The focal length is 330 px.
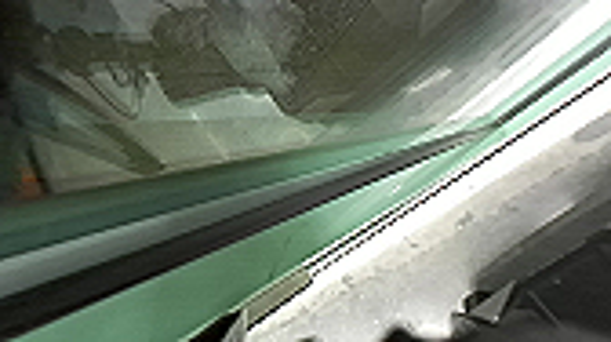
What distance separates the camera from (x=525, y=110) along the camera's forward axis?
2.214ft

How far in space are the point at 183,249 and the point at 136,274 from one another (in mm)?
26

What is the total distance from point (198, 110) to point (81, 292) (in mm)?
94

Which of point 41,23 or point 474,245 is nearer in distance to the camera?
point 41,23

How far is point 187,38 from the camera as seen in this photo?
0.137 meters

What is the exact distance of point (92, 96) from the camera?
0.128 m

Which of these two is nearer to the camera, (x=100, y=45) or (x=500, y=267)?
(x=100, y=45)

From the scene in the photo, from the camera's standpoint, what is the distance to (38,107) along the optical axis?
117 millimetres

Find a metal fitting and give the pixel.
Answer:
(278,300)

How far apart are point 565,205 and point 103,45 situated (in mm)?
1080

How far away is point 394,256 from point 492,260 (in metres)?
0.326

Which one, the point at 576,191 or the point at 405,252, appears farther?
the point at 405,252

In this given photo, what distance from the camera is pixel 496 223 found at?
3.224 feet

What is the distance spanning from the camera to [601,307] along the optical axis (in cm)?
65.3

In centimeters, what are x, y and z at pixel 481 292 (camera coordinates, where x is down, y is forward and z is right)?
(36.3, 97.4, 52.5)

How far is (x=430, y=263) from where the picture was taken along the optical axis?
113.4 cm

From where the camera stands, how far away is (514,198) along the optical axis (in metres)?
0.942

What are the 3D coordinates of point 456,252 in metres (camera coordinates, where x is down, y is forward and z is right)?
(0.268, 1.071, 0.494)
